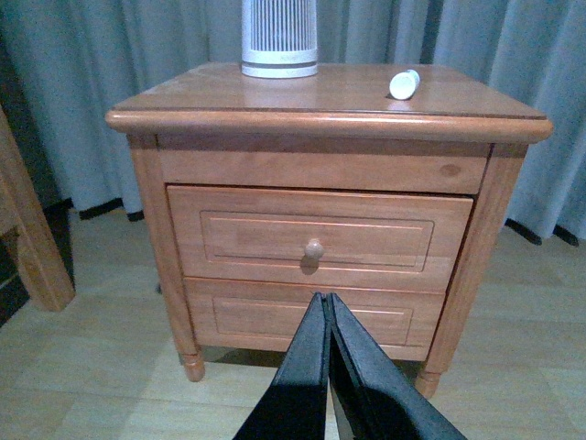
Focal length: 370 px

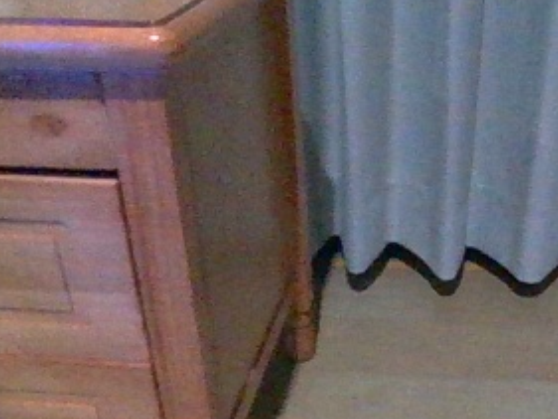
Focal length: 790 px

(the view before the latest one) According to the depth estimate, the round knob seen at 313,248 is 48.5 centimetres from the camera.
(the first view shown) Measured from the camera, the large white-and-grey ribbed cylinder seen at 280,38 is 56.1 centimetres away.
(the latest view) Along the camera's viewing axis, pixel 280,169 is 82.2 centimetres out.
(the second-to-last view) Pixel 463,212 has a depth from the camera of 44.8 centimetres.
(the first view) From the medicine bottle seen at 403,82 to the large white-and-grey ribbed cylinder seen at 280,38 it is 22.9 centimetres.
